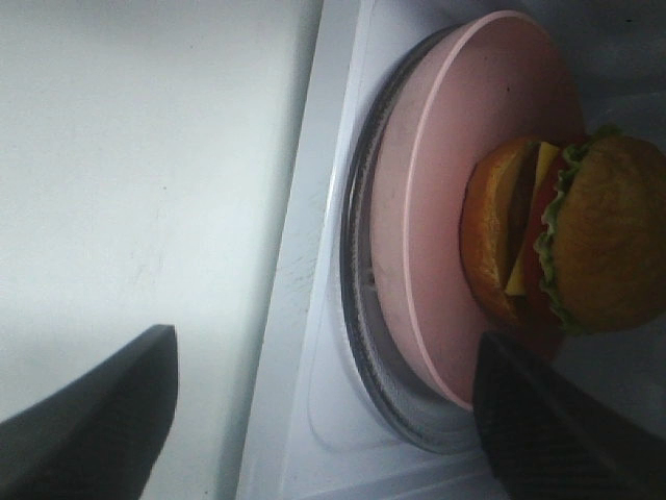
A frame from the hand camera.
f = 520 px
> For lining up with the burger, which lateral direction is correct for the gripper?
Right.
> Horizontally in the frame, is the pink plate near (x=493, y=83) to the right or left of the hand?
Right.
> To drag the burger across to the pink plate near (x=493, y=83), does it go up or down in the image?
Up.
